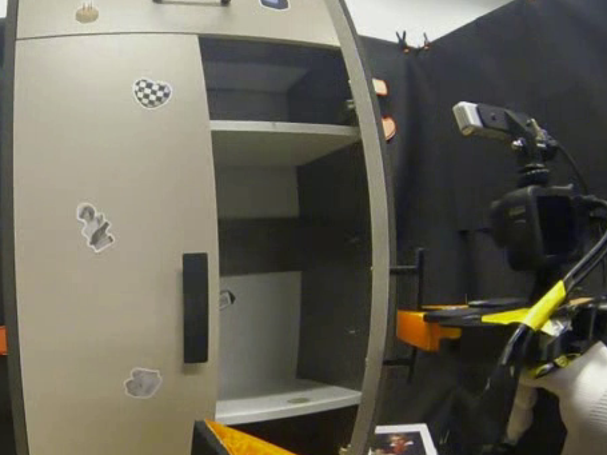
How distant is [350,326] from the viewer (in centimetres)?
67.5

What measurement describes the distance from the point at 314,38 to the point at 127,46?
0.28m

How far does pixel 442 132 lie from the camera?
119.4 cm

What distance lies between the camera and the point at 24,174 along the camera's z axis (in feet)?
1.31

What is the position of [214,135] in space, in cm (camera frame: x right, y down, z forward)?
(-11.0, -13.6, 53.9)

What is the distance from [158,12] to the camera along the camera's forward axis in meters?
0.49

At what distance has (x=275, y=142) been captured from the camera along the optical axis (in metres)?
0.61

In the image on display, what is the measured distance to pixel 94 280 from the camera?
430 mm

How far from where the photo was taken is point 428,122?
1189mm

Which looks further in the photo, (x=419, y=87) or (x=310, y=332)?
(x=419, y=87)

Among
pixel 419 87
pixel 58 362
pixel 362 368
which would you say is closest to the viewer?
pixel 58 362

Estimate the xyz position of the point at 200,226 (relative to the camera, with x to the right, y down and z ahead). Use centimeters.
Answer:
(-12.0, -0.2, 49.0)

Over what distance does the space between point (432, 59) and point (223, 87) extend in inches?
31.96

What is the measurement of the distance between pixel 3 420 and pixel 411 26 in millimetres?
2076

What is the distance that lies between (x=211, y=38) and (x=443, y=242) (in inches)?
34.37

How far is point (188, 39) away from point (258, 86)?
26.5 centimetres

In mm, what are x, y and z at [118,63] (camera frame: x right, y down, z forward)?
(-209, -237, 461)

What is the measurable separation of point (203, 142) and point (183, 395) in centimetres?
35.2

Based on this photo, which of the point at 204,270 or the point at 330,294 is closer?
the point at 204,270

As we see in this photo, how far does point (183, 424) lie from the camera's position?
0.47 metres

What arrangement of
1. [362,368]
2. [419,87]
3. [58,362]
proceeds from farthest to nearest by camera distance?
[419,87]
[362,368]
[58,362]

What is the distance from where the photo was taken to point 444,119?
47.28 inches
